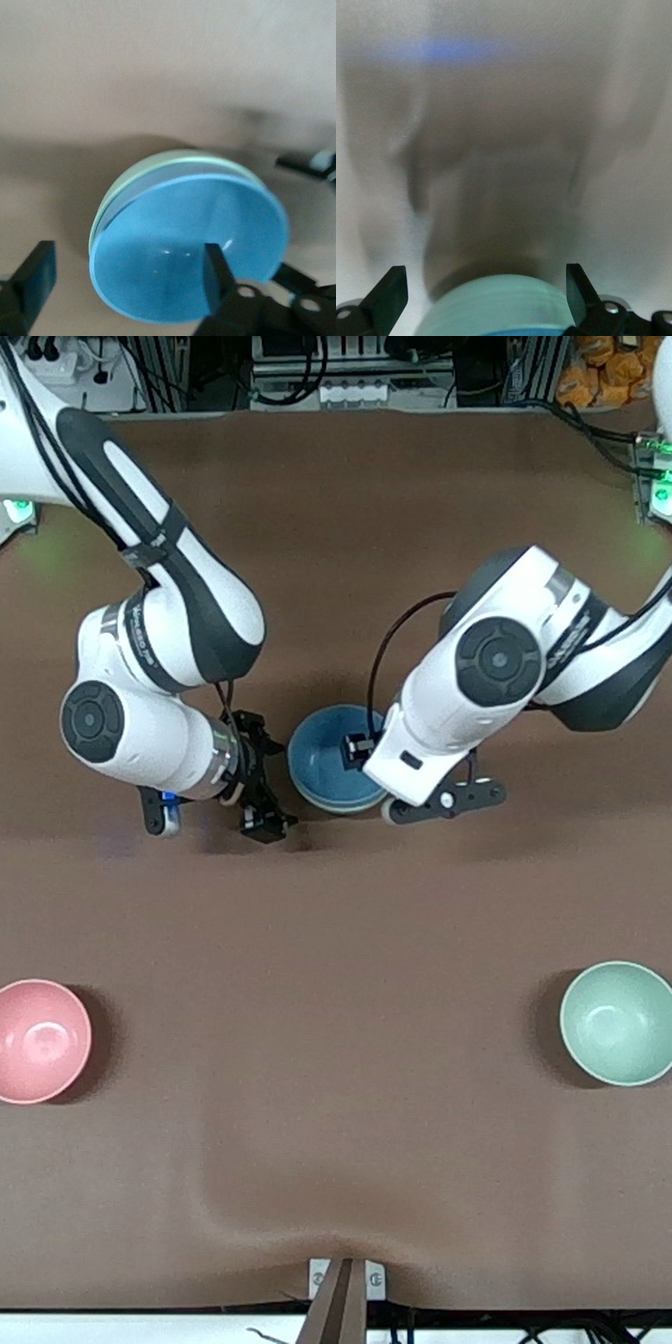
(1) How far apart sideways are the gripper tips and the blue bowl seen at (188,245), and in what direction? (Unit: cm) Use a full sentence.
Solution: For the fingers to line up with the blue bowl seen at (188,245), the hand should shift 4.3 cm to the right.
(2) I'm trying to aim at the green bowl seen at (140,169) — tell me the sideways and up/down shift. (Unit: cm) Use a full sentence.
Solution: To center the green bowl seen at (140,169) on the tool axis, the gripper moves 0.4 cm to the right and 4.2 cm up.
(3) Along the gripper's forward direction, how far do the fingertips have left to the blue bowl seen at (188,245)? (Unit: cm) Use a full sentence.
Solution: Measured along the approach axis, the fingertips are short of the blue bowl seen at (188,245) by 10.0 cm.
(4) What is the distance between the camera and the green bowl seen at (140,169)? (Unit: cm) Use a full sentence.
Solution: Seen from the camera, the green bowl seen at (140,169) lies at a depth of 21.0 cm.
